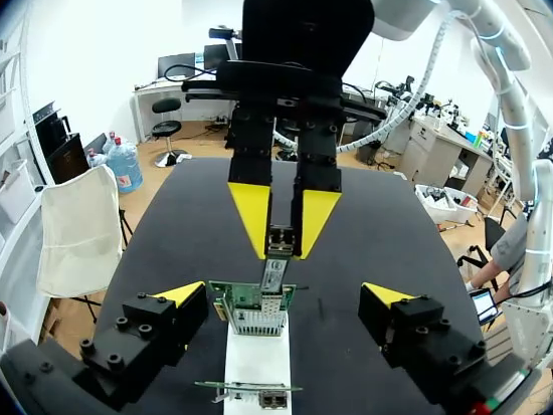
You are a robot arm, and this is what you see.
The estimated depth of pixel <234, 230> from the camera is 38.1 centimetres.
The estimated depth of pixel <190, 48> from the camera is 207.7 centimetres.
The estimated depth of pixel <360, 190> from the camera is 50.9 centimetres.
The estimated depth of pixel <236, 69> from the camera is 11.7 centimetres.
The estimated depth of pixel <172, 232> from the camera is 36.1 centimetres.
